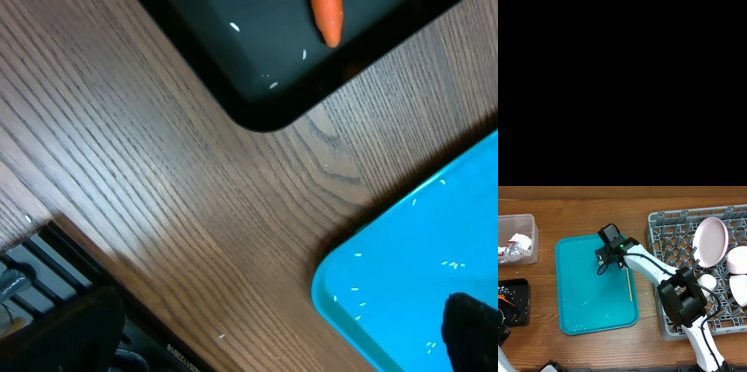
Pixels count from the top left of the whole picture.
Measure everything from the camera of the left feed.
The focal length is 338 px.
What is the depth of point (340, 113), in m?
0.23
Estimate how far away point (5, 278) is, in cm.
22.4
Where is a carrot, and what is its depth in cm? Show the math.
Position in the image: (329, 19)
Opposite edges: (315, 24), (342, 24)
Span in the image = 342 - 315 = 27 px
Actual span: about 1.6 cm
Depth = focal length * actual span / span in the image = 338 * 1.6 / 27 = 20.0 cm
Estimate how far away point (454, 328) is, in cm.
9.0
